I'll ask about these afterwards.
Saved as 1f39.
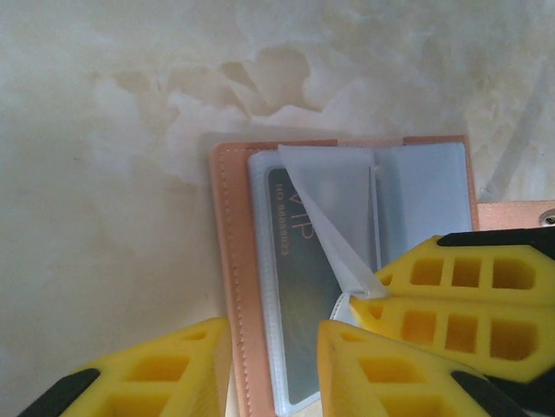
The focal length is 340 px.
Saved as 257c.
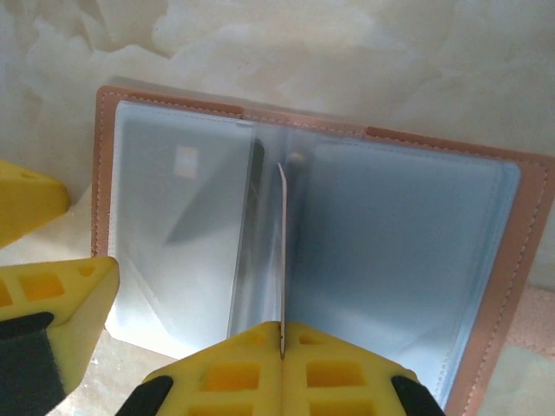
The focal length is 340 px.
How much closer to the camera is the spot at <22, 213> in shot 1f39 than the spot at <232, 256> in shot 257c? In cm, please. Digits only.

4.1

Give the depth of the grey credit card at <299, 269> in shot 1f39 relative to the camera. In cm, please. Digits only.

12.4

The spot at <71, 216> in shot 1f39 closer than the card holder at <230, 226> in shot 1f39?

Yes.

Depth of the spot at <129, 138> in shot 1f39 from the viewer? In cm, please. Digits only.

10.5

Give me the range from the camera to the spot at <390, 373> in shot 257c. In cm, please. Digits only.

6.4

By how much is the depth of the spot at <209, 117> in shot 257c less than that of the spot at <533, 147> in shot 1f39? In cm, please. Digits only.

12.2

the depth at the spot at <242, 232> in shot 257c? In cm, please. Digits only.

12.9

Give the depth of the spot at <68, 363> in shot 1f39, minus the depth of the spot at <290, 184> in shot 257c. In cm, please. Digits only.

-2.6

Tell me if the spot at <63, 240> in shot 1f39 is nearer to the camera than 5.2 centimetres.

No.

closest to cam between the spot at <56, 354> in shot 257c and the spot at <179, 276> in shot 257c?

spot at <56, 354> in shot 257c

